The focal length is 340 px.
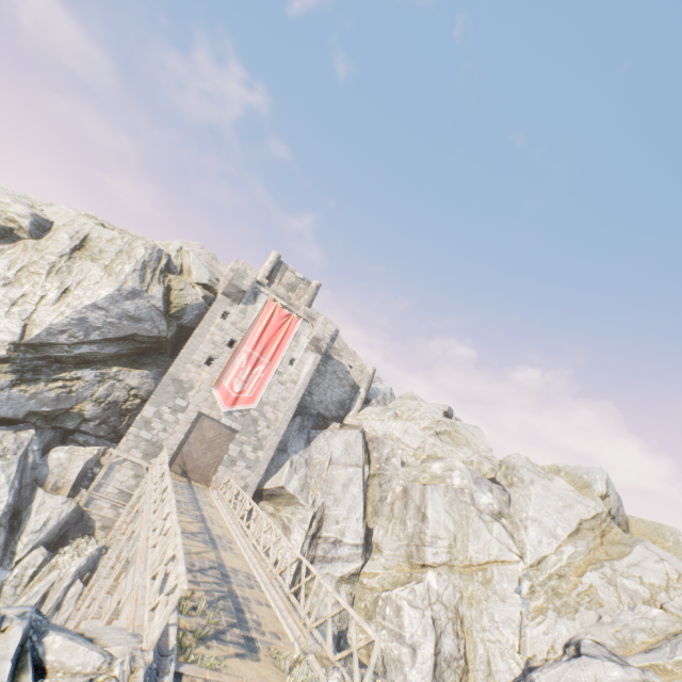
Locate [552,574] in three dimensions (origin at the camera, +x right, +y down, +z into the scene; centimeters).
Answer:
(1213, 1342, 1956)

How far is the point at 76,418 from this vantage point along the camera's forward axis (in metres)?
20.5

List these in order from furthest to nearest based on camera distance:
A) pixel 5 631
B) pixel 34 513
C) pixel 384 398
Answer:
pixel 384 398, pixel 34 513, pixel 5 631

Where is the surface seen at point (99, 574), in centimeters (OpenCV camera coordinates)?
(-1161, 1125, 1641)

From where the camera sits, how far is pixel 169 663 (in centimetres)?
549

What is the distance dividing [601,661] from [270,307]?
25.8m

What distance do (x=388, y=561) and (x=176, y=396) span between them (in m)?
17.5

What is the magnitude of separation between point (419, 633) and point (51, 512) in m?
20.4

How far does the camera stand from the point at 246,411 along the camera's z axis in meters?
24.2

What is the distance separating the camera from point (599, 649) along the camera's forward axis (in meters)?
15.5

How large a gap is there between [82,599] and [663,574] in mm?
30511

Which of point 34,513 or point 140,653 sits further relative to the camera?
point 34,513

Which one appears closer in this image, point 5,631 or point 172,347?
point 5,631

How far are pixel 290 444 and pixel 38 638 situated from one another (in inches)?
884

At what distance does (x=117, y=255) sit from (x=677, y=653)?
118ft

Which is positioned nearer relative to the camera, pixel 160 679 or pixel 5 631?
pixel 5 631

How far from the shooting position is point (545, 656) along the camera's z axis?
53.8 ft

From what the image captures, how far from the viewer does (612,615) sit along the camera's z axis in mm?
17422

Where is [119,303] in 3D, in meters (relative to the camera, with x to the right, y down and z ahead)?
(-14.10, -2.41, 21.75)

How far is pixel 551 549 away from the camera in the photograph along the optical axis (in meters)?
20.3

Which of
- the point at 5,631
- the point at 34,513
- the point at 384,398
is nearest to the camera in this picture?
the point at 5,631

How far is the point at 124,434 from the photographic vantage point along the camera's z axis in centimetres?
2242

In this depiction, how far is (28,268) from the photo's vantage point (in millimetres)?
20812
